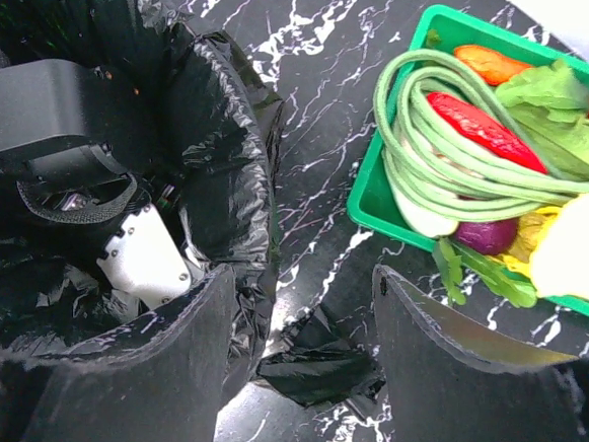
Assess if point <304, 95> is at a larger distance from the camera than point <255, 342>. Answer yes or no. yes
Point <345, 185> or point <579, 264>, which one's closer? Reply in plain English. Depth-wise, of point <579, 264> and point <345, 185>, the nearer is point <579, 264>.
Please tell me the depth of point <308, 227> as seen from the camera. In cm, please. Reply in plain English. The z-distance from the camera to point <308, 227> is 45.0 centimetres.
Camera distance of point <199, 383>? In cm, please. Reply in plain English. Measured from the camera, point <199, 383> is 9.9 centimetres away.
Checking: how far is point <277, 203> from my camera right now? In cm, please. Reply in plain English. Point <277, 203> sits 45.4 centimetres from the camera.
